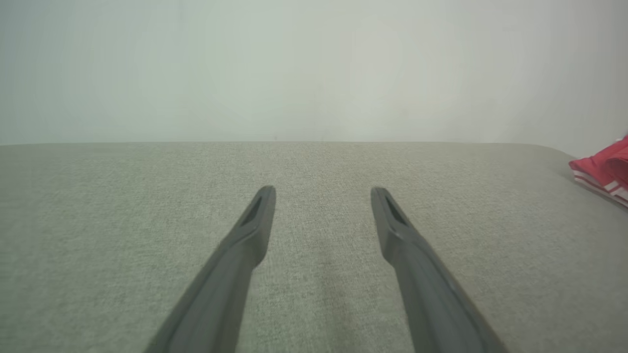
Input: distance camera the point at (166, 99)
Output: 0.400 m
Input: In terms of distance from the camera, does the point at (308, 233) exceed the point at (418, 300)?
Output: yes
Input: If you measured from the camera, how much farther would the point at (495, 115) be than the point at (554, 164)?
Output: 0.245 m
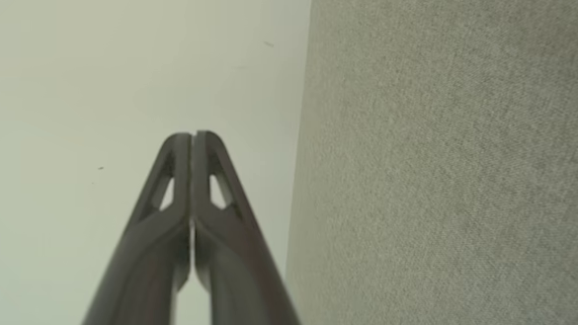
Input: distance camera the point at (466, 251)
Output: 0.236 m
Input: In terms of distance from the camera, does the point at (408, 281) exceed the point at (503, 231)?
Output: yes
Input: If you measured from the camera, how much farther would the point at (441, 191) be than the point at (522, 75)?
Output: 0.056 m
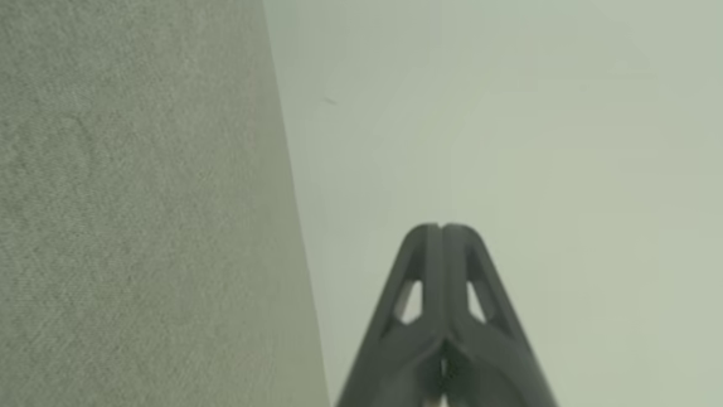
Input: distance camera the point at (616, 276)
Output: 0.616 m
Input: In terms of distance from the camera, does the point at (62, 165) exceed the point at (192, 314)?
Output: no
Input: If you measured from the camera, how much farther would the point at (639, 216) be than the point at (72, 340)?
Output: 0.381 m
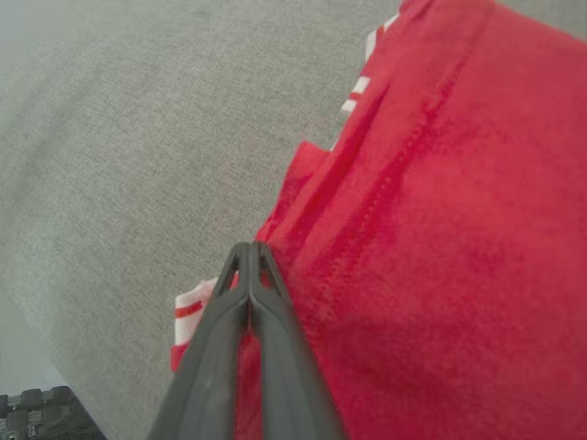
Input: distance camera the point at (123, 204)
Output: 0.151 m
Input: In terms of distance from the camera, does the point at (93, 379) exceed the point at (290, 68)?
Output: no
